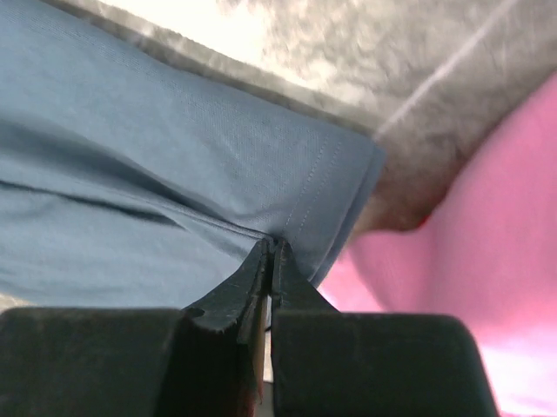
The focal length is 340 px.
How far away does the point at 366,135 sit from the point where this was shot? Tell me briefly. Close to 16.1 cm.
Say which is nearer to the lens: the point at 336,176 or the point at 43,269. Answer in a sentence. The nearer one is the point at 336,176.
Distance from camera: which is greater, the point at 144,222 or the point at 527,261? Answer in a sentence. That would be the point at 144,222.
